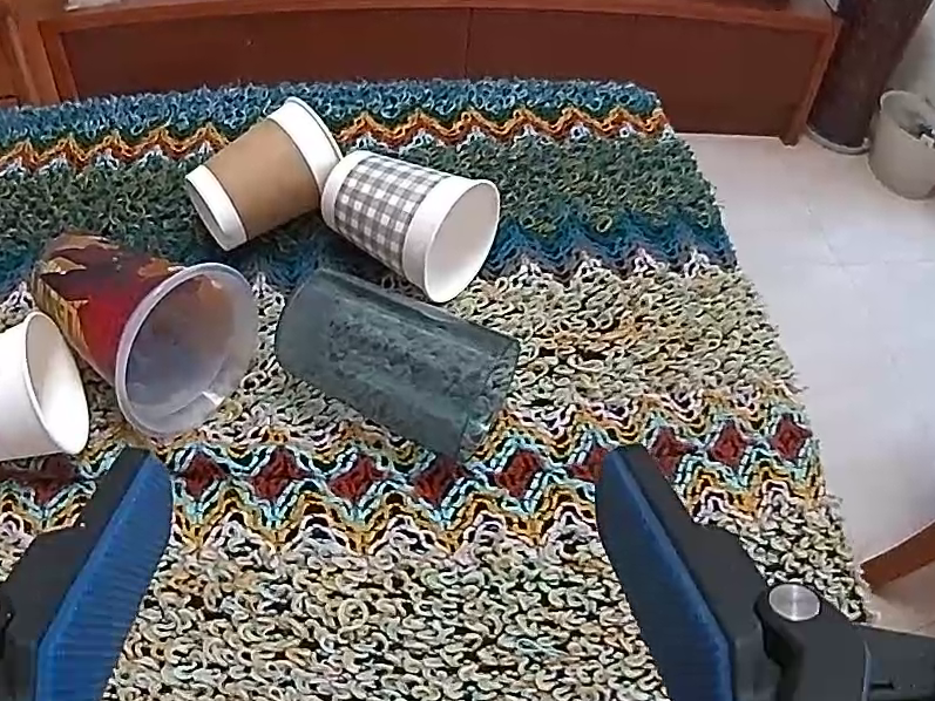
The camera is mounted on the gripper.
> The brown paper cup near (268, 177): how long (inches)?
Roughly 3.6 in at its longest.
